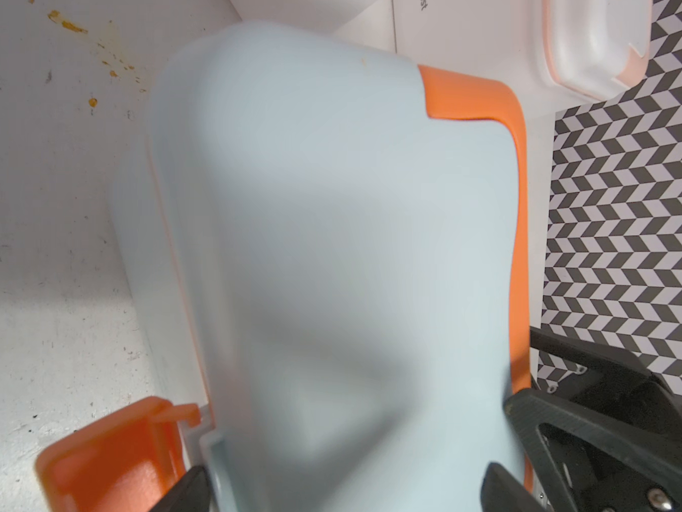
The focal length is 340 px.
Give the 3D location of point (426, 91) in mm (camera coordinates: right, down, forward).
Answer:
(26, -46, 108)

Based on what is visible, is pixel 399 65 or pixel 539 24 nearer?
pixel 399 65

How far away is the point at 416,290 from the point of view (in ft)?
0.36

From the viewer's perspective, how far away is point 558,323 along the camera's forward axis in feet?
2.12

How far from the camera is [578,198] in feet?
2.05

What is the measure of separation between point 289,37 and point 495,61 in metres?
0.24

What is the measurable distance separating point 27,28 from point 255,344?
0.20 m

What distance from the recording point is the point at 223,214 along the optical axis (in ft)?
0.24

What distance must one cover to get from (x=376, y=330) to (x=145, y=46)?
0.21 metres

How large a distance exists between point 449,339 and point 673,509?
109 mm

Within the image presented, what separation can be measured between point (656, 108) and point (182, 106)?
71.9 centimetres

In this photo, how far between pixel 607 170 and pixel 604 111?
91 millimetres

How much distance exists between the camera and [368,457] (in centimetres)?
10.0

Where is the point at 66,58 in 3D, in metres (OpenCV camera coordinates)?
(-0.140, -0.094, 0.173)

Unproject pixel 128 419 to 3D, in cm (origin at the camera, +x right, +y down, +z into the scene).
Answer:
(-5.7, 4.1, 8.5)

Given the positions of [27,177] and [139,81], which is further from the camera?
[139,81]

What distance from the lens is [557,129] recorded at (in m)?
0.65

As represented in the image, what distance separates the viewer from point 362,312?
95mm

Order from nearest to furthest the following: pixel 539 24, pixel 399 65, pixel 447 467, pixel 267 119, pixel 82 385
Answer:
pixel 267 119
pixel 399 65
pixel 447 467
pixel 82 385
pixel 539 24

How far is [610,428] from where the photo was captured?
13.8 centimetres

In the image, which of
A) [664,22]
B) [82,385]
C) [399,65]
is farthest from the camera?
[664,22]

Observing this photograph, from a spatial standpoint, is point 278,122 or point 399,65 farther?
point 399,65

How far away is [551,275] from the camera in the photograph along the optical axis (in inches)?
25.68
